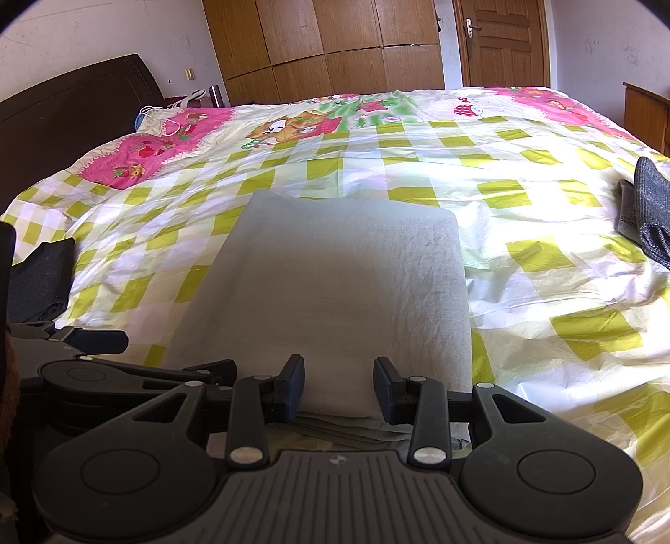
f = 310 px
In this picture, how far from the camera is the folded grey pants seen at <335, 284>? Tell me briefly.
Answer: 23.0 centimetres, roughly.
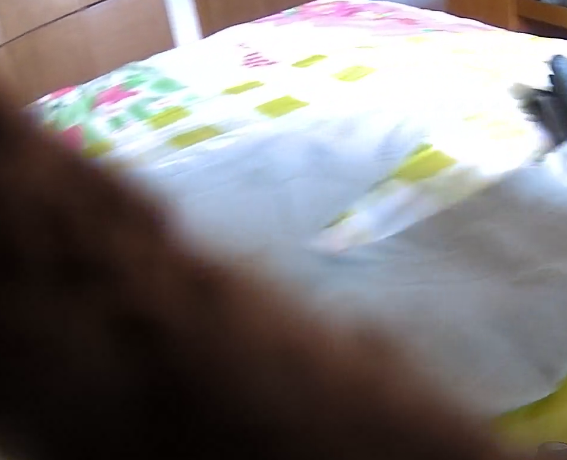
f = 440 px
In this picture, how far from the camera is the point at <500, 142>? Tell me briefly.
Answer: 37.3 centimetres, roughly.
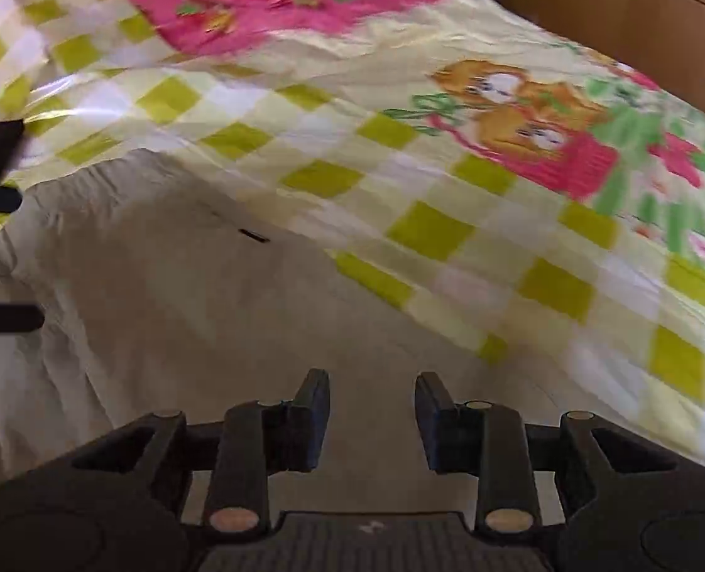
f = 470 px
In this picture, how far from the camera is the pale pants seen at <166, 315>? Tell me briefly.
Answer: 28.0 centimetres, roughly.
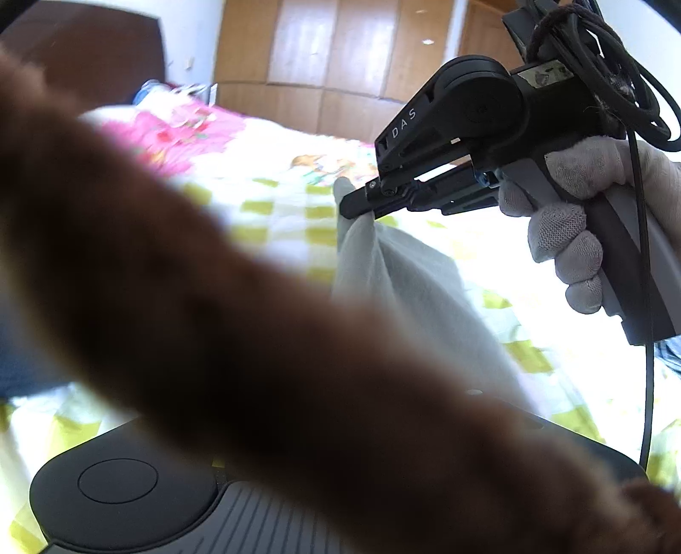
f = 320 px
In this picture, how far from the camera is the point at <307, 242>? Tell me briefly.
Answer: 42.5 centimetres, roughly.
